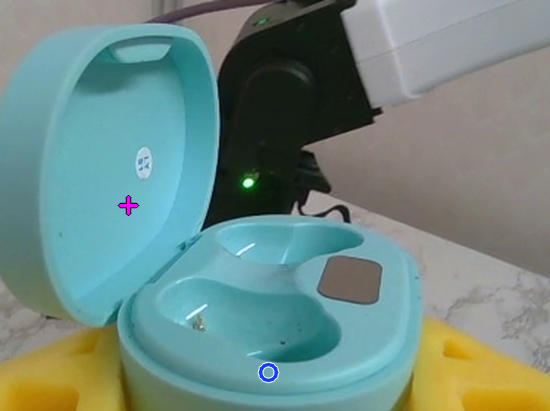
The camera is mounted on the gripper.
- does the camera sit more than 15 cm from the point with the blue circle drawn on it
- no
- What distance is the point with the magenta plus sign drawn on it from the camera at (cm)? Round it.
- 10 cm
